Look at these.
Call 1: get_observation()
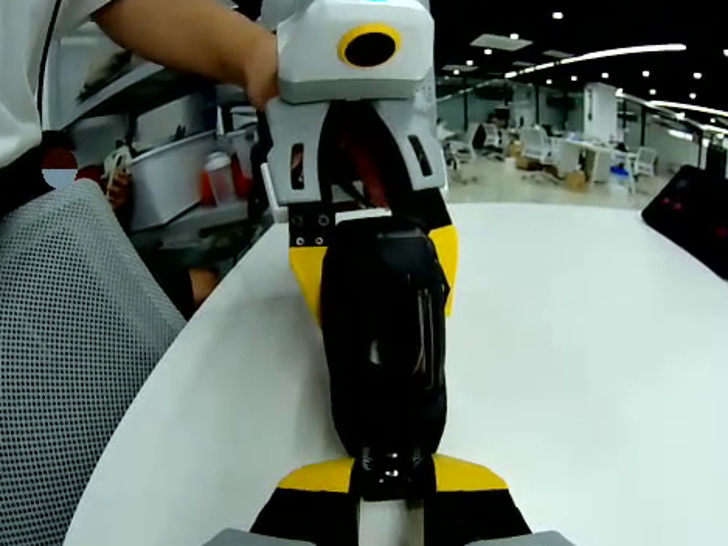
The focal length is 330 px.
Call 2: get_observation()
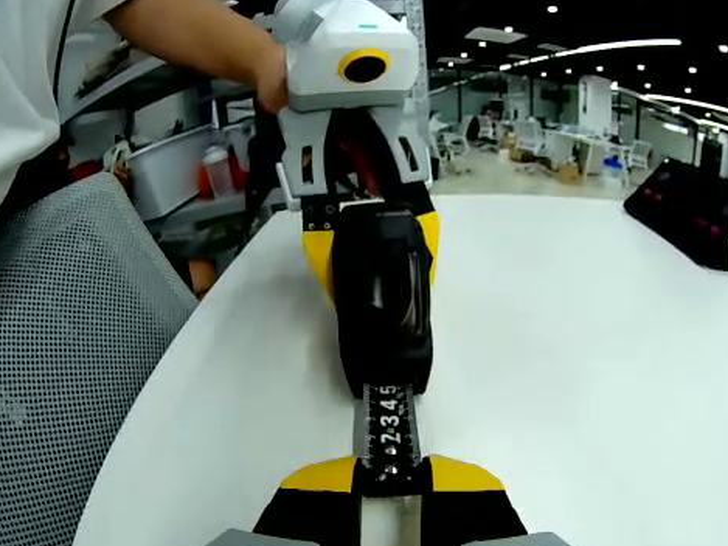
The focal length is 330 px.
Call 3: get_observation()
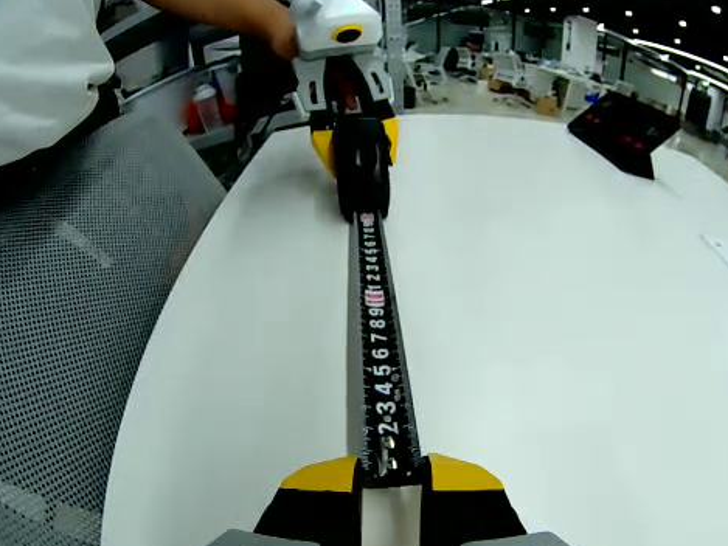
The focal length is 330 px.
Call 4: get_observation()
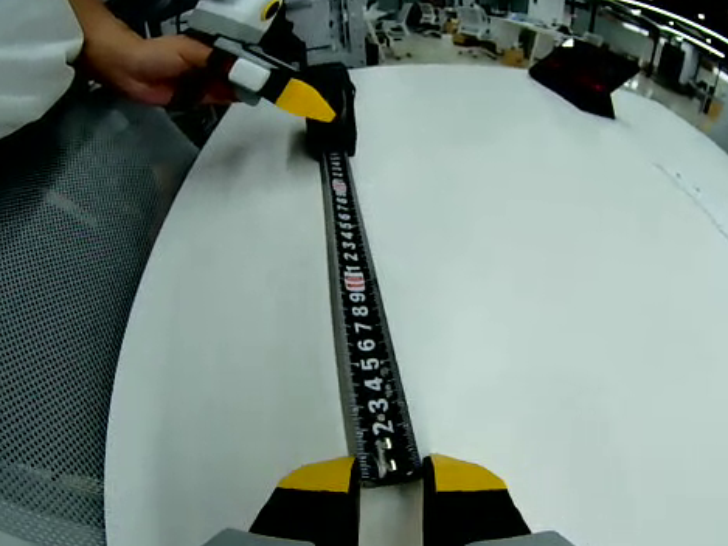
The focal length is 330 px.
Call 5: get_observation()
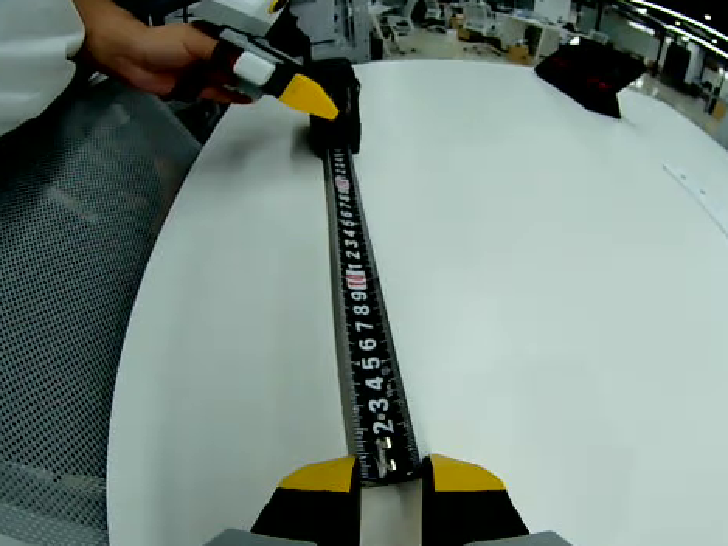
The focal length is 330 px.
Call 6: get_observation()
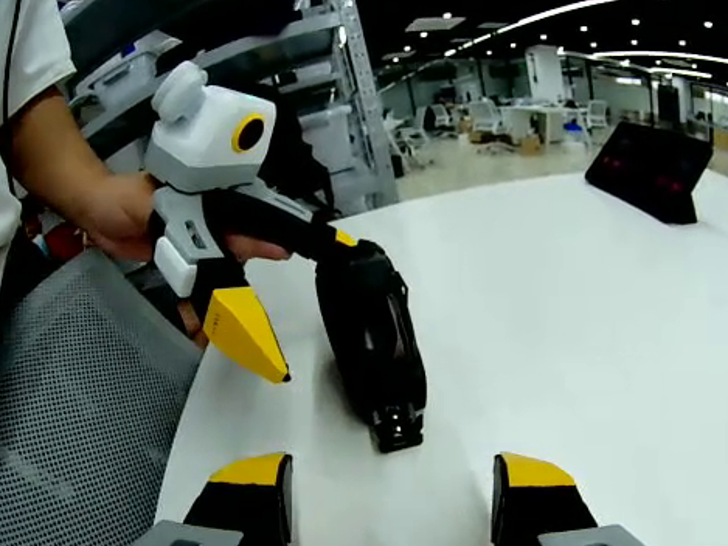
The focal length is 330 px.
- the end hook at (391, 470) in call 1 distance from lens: 10.6 centimeters
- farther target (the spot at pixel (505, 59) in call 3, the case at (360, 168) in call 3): the spot at pixel (505, 59) in call 3
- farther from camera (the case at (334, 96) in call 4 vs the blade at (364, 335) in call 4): the case
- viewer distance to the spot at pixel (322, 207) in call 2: 19.3 centimeters
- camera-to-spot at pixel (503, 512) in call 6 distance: 6.6 centimeters
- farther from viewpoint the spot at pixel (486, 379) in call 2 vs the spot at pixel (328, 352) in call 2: the spot at pixel (328, 352) in call 2
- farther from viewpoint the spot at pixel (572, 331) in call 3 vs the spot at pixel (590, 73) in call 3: the spot at pixel (590, 73) in call 3
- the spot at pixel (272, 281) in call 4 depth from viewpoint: 19.7 centimeters
